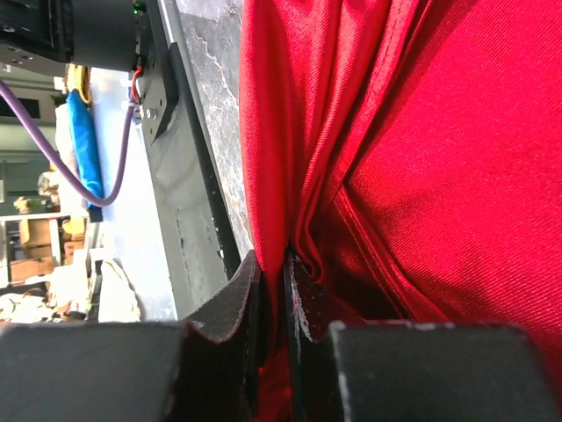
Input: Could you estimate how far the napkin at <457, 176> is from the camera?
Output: 9.4cm
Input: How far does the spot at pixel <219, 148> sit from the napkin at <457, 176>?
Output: 15.5cm
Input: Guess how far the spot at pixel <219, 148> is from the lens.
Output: 21.8cm
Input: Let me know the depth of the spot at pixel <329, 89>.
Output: 12.5cm
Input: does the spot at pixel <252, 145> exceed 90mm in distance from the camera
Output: Yes
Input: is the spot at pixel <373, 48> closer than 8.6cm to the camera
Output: No
